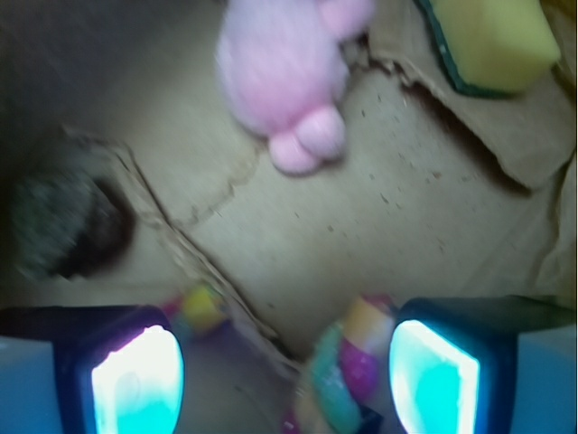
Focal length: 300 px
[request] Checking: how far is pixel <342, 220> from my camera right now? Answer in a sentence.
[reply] Pixel <342, 220> has a depth from the camera of 11.7 cm.
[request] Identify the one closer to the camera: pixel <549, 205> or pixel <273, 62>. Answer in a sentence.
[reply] Between pixel <549, 205> and pixel <273, 62>, the lens is nearest to pixel <273, 62>.
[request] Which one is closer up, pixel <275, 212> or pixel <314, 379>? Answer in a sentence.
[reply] When pixel <275, 212> and pixel <314, 379> are compared by distance to the camera, the closer is pixel <314, 379>.
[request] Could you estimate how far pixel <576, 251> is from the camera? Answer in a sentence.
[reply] Pixel <576, 251> is at a depth of 10.1 cm.
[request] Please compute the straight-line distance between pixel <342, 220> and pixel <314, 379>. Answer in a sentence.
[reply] The 3D distance between pixel <342, 220> and pixel <314, 379> comes to 6.2 cm.
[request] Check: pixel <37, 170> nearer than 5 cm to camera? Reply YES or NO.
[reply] NO.
